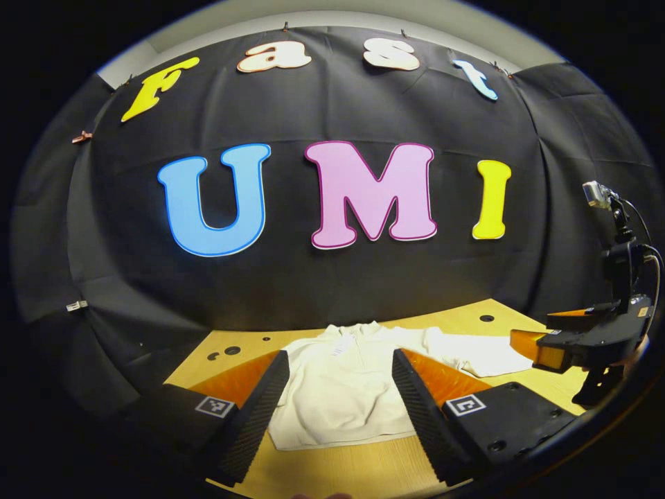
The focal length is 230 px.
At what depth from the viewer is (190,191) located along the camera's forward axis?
1.599ft

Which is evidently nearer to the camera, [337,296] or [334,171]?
[334,171]

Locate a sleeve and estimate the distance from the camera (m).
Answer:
(485, 350), 0.380 m

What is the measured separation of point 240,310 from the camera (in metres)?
0.629

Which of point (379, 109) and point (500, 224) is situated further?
point (500, 224)

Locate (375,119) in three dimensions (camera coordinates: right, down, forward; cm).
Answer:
(10.8, -38.6, 47.9)

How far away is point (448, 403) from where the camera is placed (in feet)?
0.206

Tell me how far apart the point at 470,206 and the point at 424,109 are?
0.350 metres

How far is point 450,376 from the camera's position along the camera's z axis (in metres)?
0.094

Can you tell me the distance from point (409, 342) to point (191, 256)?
0.660m

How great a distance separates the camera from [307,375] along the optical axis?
428mm

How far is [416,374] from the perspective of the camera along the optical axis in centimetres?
10.3

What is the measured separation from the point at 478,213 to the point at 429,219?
7.06 inches

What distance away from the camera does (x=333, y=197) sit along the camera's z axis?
0.525 metres

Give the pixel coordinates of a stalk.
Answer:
(621, 222)

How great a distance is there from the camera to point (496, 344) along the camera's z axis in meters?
0.390

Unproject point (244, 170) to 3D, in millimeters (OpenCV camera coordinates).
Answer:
(-219, -222, 489)

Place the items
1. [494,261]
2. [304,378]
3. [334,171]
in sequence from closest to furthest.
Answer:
1. [304,378]
2. [334,171]
3. [494,261]

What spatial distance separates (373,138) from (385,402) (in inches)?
26.43
